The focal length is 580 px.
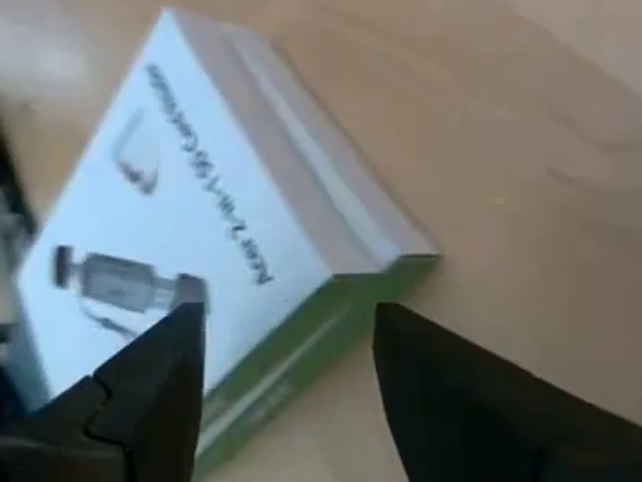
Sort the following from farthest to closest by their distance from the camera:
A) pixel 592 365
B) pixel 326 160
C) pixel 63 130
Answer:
pixel 63 130 → pixel 326 160 → pixel 592 365

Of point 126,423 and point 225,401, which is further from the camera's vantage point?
point 225,401

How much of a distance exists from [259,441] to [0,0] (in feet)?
0.938

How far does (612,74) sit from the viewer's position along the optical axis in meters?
0.106

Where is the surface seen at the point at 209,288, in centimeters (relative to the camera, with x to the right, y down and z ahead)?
(-2.4, 1.0, 12.3)

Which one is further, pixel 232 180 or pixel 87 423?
pixel 232 180

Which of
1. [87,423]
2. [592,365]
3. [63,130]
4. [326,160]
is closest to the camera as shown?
[87,423]

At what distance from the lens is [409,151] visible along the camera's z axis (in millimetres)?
131

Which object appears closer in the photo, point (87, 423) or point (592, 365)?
point (87, 423)

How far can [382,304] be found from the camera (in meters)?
0.115

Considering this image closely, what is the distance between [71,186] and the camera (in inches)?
6.48

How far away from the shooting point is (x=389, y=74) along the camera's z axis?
0.440 feet

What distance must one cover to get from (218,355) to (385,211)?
0.046 metres

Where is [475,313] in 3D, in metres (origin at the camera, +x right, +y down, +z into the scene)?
(0.030, 0.014, 0.121)

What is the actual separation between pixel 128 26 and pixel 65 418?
0.185m

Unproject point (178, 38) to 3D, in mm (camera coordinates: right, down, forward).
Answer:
(-33, -47, 132)

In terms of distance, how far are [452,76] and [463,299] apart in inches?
1.79

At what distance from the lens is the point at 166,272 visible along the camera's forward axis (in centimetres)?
13.2

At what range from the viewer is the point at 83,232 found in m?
0.158

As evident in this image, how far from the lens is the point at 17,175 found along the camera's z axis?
28.1 centimetres

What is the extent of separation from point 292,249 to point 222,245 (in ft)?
0.059

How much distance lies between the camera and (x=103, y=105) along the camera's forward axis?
22.2 cm

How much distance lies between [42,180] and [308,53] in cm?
16.8
